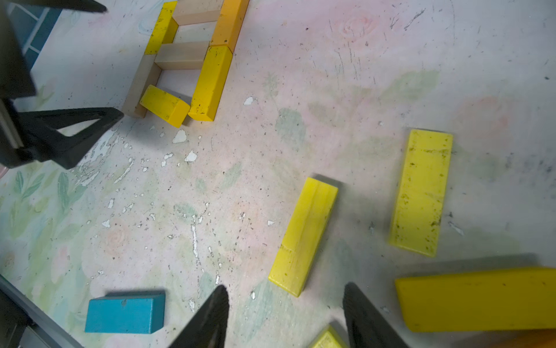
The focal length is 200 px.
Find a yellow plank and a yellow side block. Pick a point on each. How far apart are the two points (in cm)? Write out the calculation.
Yellow plank: pixel (211, 81), depth ≈ 24.1 cm
Yellow side block: pixel (506, 299), depth ≈ 12.3 cm
Gap in the image plane ≈ 29.3 cm
Depth gap = 24.1 − 12.3 = 11.8 cm
Straight-line distance = √(gap in the image plane² + depth gap²) = √(29.3² + 11.8²) = 31.6 cm
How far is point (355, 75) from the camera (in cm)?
20.3
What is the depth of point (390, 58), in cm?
19.7
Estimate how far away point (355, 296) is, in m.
0.082
